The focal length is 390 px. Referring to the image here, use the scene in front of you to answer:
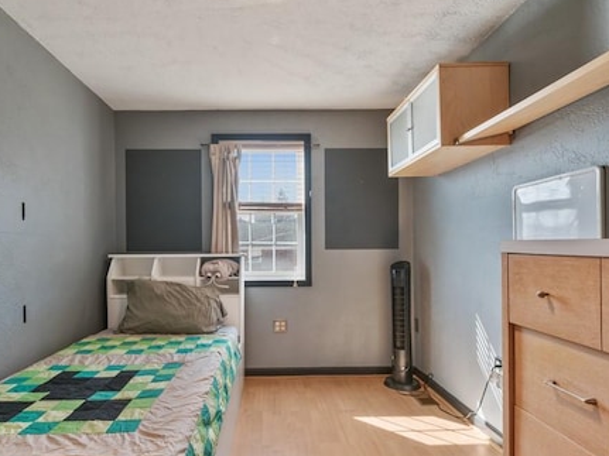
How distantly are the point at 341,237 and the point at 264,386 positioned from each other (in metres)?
1.52

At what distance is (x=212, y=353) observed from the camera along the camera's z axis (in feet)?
7.46

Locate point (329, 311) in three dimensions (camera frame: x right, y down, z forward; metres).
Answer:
(0.22, 0.79, 3.69)

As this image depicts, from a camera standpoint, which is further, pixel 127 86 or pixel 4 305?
pixel 127 86

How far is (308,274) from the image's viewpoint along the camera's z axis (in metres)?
3.70

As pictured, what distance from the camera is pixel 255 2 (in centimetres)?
208

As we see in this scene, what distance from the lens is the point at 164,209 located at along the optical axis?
3.63 meters

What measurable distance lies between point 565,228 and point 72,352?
2.75 metres

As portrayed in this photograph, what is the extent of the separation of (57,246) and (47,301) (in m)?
0.38

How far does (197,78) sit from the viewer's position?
9.75 ft

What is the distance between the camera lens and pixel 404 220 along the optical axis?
12.5ft

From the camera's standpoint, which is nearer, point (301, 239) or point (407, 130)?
point (407, 130)

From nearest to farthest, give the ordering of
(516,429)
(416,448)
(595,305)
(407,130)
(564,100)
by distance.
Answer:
(595,305) < (516,429) < (564,100) < (416,448) < (407,130)

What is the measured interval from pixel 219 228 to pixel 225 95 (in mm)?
1147

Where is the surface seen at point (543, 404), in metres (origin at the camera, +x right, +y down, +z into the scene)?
(0.63, 0.47, 1.07)

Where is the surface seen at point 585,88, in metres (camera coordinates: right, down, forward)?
(1.07, -0.53, 1.62)

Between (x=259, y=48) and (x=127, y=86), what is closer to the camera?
(x=259, y=48)

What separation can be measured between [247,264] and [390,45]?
2.19 m

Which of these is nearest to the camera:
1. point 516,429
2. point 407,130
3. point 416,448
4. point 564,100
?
point 516,429

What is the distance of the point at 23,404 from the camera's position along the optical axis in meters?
1.48

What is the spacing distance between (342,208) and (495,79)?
5.60 ft

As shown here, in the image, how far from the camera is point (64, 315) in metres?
2.57

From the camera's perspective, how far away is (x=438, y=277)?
328 centimetres
